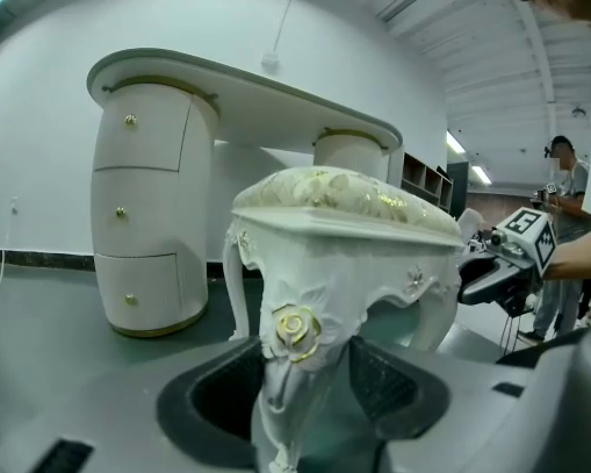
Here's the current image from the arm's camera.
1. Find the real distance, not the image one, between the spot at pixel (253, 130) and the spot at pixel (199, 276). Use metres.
0.618
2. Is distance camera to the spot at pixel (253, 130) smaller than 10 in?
No
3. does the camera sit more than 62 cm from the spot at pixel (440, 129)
Yes
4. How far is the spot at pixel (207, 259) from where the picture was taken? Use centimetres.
90.1
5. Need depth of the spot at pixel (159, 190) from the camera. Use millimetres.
381
